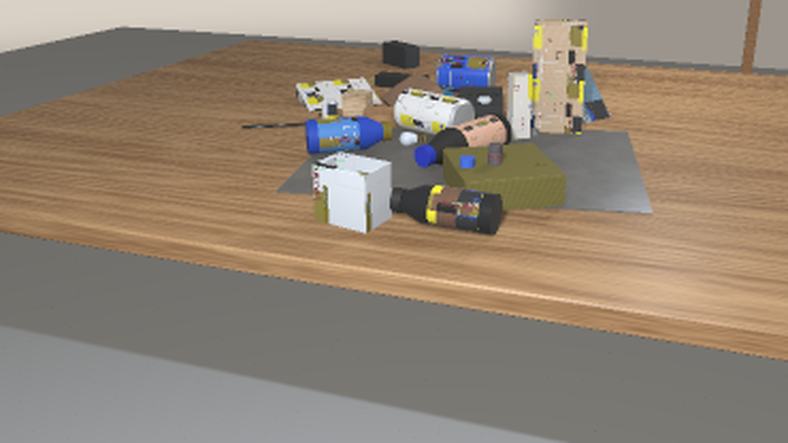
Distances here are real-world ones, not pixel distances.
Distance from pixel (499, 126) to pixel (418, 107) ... 0.150 metres
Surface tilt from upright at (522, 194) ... 0°
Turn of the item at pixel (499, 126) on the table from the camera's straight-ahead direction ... 46°
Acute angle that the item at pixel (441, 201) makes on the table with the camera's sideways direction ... 24°
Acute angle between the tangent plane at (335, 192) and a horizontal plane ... 90°
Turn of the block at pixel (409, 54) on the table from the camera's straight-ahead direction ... 35°
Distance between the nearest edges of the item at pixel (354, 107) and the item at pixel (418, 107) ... 0.086 metres
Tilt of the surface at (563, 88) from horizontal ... 90°
